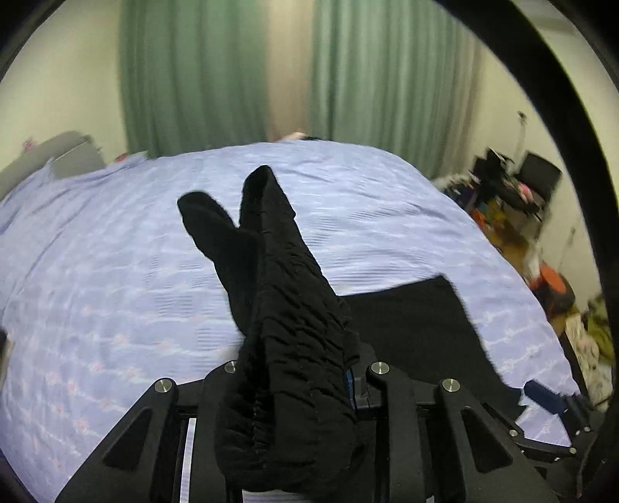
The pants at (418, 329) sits 29 cm from the camera.
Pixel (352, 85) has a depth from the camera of 150 cm.
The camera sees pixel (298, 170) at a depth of 77 cm.
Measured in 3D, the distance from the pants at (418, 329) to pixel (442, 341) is 4 cm.
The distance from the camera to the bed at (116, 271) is 36 cm.
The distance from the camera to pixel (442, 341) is 28 cm.
